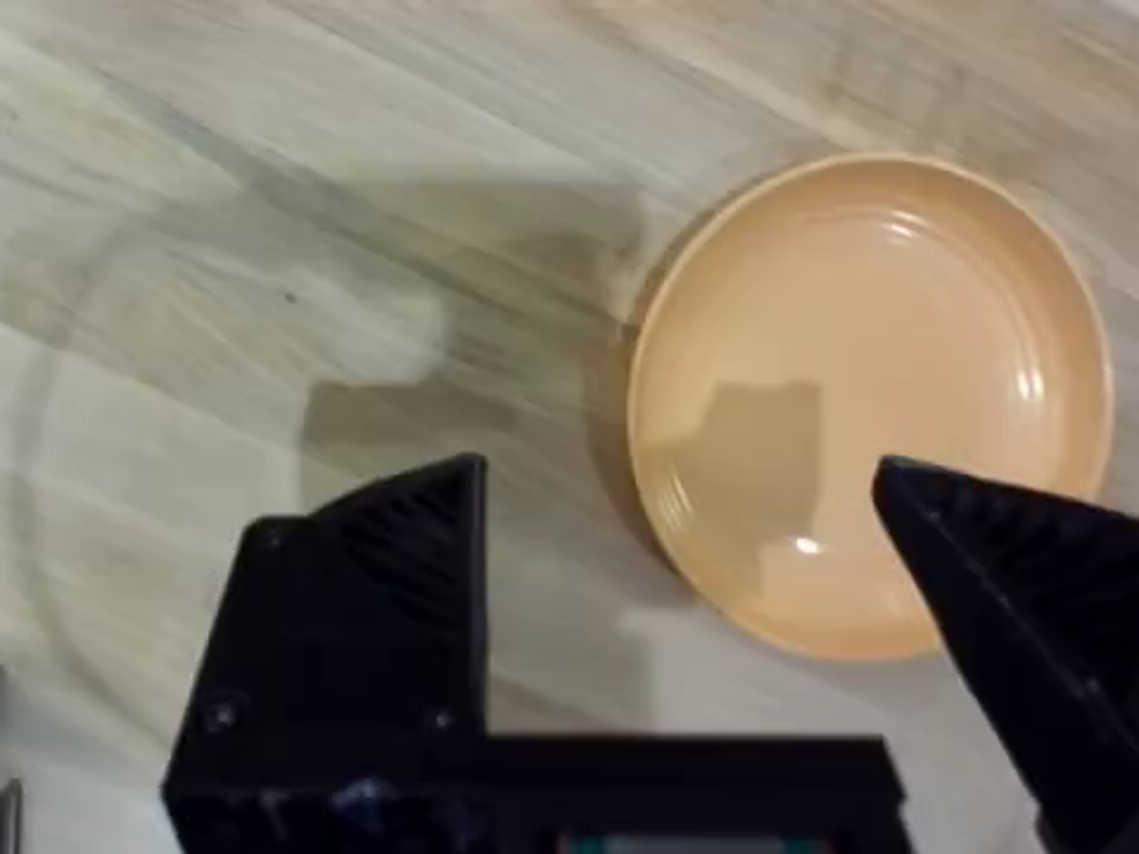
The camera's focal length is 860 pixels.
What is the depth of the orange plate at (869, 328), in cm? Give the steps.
True size ≈ 18.9 cm
Opposite edges: (682, 569), (1038, 224)
Size in the image = sqrt((1038 - 682)^2 + (569 - 224)^2) = 496 px
Depth = focal length * true size / size in the image = 860 * 18.9 / 496 = 32.8 cm
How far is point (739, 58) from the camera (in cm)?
32.3
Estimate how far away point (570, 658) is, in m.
0.323
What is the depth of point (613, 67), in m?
0.319
